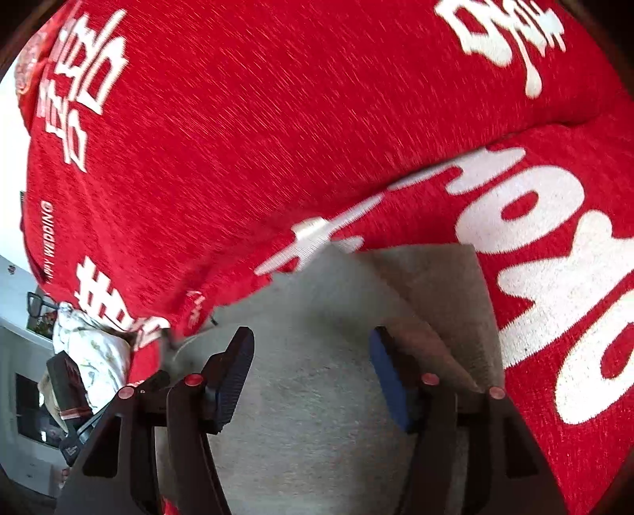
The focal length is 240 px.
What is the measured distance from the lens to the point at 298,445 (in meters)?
0.144

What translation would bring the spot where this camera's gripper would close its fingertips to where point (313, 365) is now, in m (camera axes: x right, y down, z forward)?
(0.001, 0.033, 0.040)

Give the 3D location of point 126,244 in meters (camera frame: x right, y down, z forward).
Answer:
(-0.258, -0.037, 0.268)

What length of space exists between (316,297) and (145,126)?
0.763 ft

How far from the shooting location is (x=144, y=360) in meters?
0.481

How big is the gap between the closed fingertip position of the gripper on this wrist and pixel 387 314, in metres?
0.055

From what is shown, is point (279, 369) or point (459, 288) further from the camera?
point (279, 369)

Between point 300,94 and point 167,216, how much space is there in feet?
0.604

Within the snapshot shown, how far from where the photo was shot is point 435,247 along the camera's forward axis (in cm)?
15.8

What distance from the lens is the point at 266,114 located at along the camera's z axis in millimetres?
153

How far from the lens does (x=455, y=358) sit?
4.46 inches

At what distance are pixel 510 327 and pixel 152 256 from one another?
1.215 ft

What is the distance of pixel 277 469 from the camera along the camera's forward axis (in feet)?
0.463

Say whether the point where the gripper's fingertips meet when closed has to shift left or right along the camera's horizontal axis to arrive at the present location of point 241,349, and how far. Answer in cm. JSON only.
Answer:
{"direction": "left", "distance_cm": 3.3}

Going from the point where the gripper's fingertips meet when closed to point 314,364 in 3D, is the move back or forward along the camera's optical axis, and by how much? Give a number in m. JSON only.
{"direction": "forward", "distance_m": 0.040}

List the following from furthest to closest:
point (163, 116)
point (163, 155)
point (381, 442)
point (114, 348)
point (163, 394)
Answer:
point (114, 348) → point (163, 155) → point (163, 116) → point (381, 442) → point (163, 394)

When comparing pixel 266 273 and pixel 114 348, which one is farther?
pixel 114 348

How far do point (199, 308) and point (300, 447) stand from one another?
31.5cm

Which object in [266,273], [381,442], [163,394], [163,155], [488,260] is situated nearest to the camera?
[163,394]

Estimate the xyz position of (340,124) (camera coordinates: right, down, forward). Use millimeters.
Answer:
(22, -107, 154)

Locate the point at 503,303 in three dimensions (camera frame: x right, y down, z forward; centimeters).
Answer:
(12.1, 2.1, 11.7)

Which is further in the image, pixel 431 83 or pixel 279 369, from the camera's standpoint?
pixel 279 369

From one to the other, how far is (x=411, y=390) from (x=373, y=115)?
0.171 metres

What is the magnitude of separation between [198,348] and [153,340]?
332 millimetres

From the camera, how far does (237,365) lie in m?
0.097

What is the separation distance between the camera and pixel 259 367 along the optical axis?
199mm

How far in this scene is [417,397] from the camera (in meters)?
0.068
